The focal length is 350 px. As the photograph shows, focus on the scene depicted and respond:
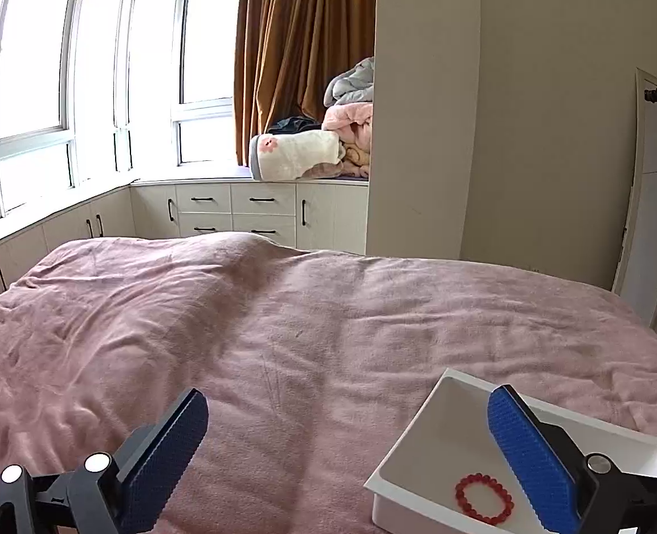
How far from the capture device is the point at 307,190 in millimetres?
1672

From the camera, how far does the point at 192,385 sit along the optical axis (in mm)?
437

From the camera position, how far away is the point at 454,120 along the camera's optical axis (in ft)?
3.713

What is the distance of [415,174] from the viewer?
4.081 ft

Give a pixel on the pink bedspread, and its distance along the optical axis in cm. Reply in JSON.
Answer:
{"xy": [227, 332], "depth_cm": 54.7}

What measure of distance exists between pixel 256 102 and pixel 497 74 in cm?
138.4

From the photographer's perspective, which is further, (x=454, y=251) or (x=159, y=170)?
(x=159, y=170)

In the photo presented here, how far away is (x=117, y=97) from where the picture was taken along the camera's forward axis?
2226 millimetres

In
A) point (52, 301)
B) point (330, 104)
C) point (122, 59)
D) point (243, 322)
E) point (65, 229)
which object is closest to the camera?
point (243, 322)

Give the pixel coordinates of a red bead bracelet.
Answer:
(458,495)

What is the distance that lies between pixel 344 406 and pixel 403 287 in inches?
13.84

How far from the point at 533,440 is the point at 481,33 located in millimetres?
1440

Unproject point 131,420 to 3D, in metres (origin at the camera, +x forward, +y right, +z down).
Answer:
(0.351, -0.246, 0.182)

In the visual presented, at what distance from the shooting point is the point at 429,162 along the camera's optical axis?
3.985 ft

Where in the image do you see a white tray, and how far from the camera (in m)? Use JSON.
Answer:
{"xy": [432, 526], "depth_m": 0.223}

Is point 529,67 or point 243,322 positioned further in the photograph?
point 529,67

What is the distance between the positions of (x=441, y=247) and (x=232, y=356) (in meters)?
1.045

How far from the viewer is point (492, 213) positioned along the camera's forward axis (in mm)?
1296

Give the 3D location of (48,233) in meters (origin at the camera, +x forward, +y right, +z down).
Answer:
(1.268, -1.336, -0.188)

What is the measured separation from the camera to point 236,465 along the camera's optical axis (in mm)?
322
